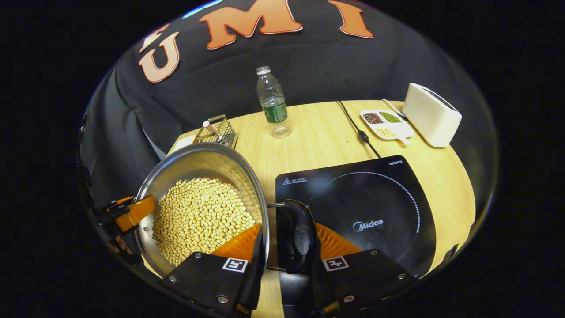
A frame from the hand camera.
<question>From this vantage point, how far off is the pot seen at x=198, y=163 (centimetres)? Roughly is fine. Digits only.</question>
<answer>21</answer>
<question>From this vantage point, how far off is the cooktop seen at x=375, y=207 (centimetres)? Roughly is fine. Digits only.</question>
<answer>18</answer>
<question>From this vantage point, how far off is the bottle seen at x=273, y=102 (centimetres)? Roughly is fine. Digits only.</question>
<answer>32</answer>
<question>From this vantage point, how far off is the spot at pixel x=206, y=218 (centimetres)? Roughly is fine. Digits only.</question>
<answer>18</answer>
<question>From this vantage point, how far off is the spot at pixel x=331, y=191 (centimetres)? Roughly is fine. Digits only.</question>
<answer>22</answer>
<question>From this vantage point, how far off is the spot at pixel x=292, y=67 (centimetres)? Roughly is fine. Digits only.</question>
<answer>44</answer>
